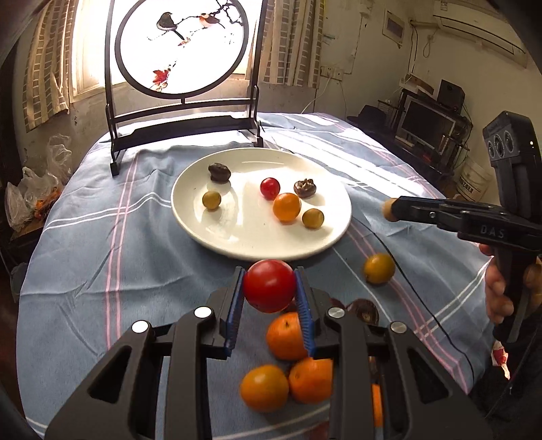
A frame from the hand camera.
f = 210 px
I want to know how far the point at (x=200, y=185) is from the camera. Give it in centimeters.
Answer:
31.6
distance camera the point at (x=284, y=200)
Give it in centimeters.
Answer:
26.5
The point at (x=155, y=88) or the point at (x=404, y=88), farther from camera?
Answer:
point at (x=404, y=88)
